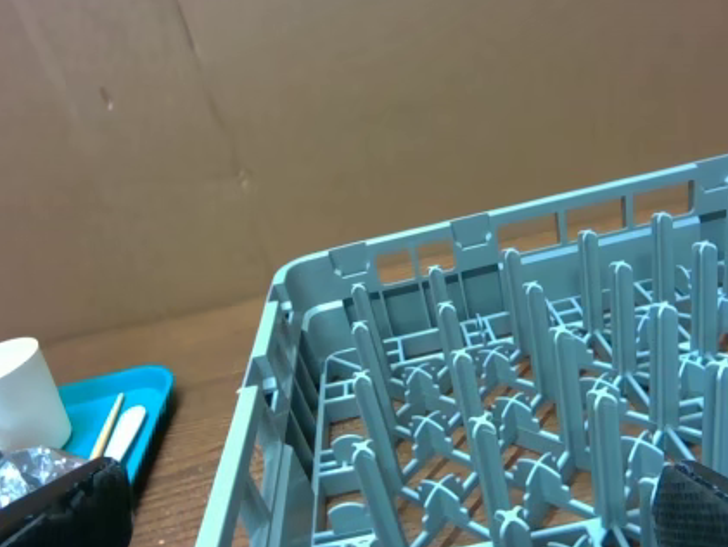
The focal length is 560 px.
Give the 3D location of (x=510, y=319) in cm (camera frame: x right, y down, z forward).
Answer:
(11.7, 3.6, 43.8)

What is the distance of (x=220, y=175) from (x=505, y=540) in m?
0.49

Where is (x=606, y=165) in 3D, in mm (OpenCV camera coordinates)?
(258, -115, 585)

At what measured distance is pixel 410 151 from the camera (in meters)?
0.58

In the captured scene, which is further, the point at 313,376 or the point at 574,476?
the point at 313,376

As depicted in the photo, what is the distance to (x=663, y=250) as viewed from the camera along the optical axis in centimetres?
38.3

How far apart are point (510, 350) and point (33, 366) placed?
1.156ft

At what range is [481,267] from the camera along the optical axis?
432 millimetres

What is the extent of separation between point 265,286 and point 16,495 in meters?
0.33

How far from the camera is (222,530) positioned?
206 millimetres

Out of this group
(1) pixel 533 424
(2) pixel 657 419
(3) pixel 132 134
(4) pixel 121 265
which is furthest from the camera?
(4) pixel 121 265

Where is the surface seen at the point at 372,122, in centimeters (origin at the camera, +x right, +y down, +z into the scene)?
(1.0, -15.3, 57.0)

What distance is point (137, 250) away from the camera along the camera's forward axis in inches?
25.02

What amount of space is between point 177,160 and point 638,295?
458 millimetres

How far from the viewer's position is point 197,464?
1.332 feet

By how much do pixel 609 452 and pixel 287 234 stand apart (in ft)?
1.48

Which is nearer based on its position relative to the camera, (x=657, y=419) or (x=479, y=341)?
(x=657, y=419)

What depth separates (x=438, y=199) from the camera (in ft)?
1.98

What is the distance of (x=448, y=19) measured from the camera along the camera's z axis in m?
0.53

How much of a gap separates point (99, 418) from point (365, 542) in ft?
0.99

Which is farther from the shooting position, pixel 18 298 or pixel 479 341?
pixel 18 298

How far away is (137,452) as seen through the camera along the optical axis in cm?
40.4

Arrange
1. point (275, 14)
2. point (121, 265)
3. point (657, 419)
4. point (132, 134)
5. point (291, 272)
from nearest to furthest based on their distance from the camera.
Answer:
1. point (657, 419)
2. point (291, 272)
3. point (275, 14)
4. point (132, 134)
5. point (121, 265)
